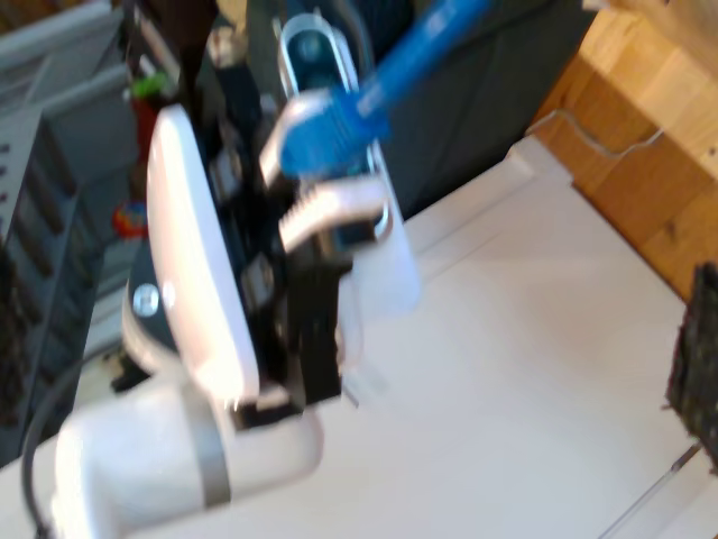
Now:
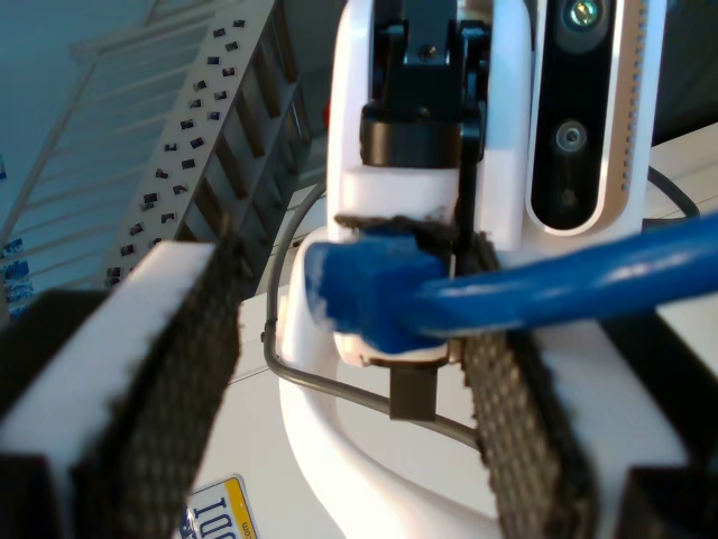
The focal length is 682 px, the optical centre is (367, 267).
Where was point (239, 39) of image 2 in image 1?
[6, 162]
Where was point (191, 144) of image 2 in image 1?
out of view
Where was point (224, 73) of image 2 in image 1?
out of view
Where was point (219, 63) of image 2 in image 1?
out of view
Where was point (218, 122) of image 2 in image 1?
out of view
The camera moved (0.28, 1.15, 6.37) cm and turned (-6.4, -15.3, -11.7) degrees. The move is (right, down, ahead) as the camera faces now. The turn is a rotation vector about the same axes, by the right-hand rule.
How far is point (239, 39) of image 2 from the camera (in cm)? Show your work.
Same point in image 1: (6, 162)
Lens distortion: small
With the camera's turn undone = (6, 162) rotated by (6.4, 15.3, 11.7) degrees = (241, 47)
Parallax in y = 47 − 39 = 8 px, too small to triangulate
Depth ≈ 301.0 cm
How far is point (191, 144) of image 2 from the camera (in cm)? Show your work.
Same point in image 1: out of view, so can't triangulate
Depth ≈ 300.7 cm
